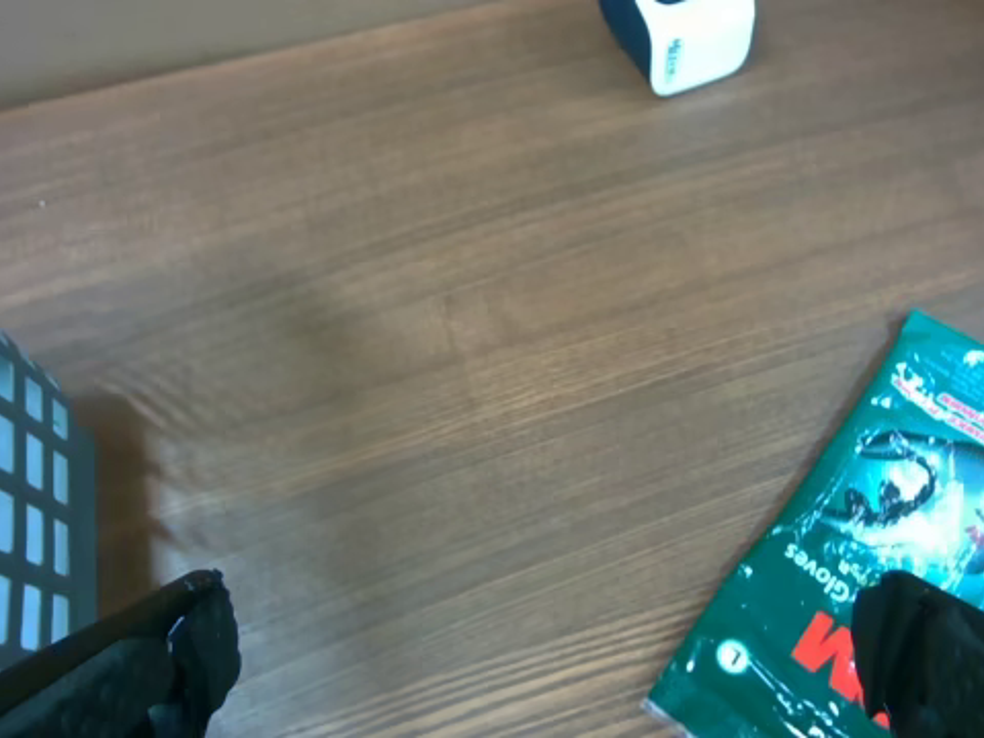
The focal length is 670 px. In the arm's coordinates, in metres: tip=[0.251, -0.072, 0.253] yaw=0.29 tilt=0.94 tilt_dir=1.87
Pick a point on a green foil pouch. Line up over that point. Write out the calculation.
Green foil pouch: at (952, 493)
Spot straight below the gripper: (555, 684)
Gap right in the picture ≈ 0.217 m
Gap up in the picture ≈ 0.096 m
Picture right, in the arm's axes = (cos(yaw), sin(yaw)) = (cos(0.29), sin(0.29)) = (0.958, 0.286)
Picture up, in the arm's axes = (-sin(yaw), cos(yaw)) = (-0.286, 0.958)
Move = gap right × picture right + gap up × picture up = 0.217 × (0.958, 0.286) + 0.096 × (-0.286, 0.958) = (0.180, 0.154) m
New position = tip + move = (0.251, -0.072) + (0.180, 0.154) = (0.431, 0.082) m
Distance to move = √(0.180² + 0.154²) = 0.237 m
Lined up before moving (within 0.02 m)? 0.237 ≥ 0.02, so no
